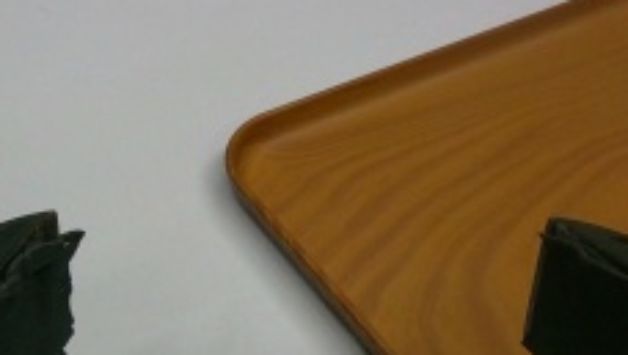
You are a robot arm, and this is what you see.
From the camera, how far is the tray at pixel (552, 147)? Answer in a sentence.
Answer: The tray at pixel (552, 147) lies at roughly 28.0 cm from the camera.
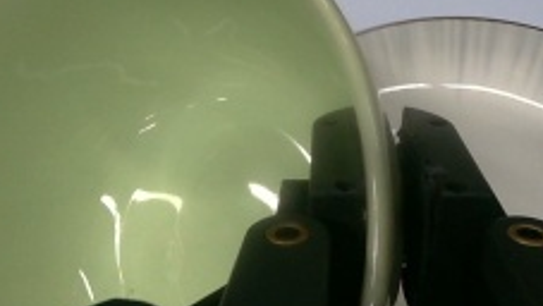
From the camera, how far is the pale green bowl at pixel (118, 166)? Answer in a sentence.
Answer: The pale green bowl at pixel (118, 166) lies at roughly 18.9 cm from the camera.
